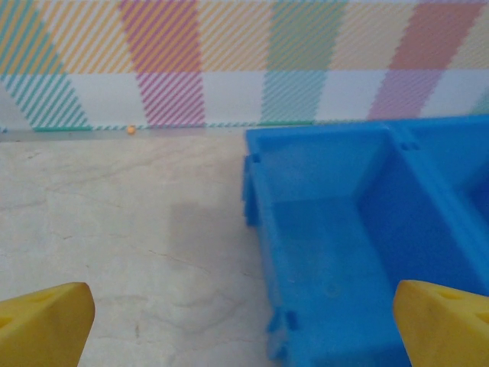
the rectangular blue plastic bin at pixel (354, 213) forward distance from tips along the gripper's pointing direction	23.9 centimetres
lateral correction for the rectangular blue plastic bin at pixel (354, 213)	Right
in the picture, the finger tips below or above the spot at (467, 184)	Below
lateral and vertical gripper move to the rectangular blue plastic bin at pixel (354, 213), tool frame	Right 13.7 centimetres, down 11.7 centimetres
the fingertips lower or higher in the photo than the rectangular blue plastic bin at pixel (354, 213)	Lower
